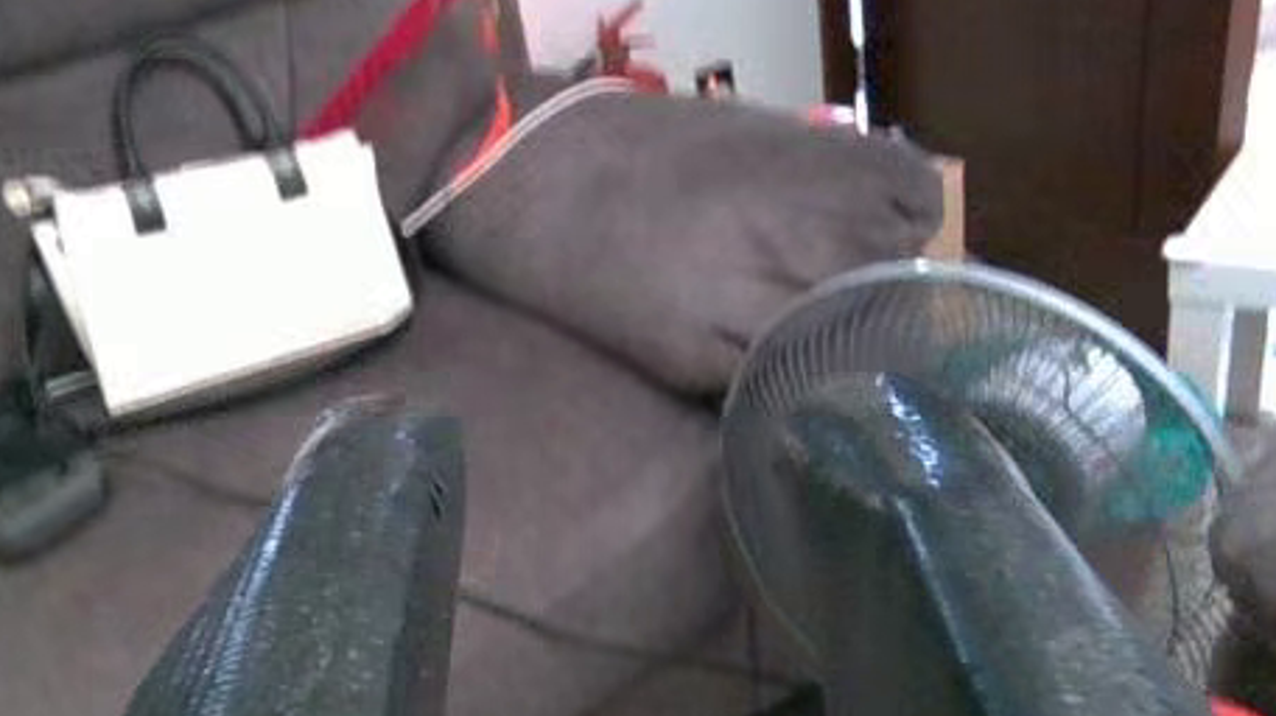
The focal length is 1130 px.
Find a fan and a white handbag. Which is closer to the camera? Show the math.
Fan: pixel (972, 482), depth ≈ 7.6 cm
White handbag: pixel (208, 281), depth ≈ 94.0 cm
Compare the depths: 7.6 < 94.0
Answer: fan
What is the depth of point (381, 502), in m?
0.073
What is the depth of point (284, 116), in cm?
108.4
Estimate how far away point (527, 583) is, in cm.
77.7
